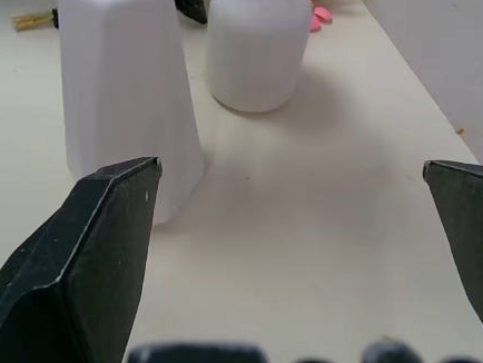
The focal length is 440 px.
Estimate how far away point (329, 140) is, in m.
0.330
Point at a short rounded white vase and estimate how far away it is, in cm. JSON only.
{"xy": [259, 11], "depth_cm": 27.5}
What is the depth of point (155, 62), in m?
0.192
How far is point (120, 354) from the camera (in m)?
0.073
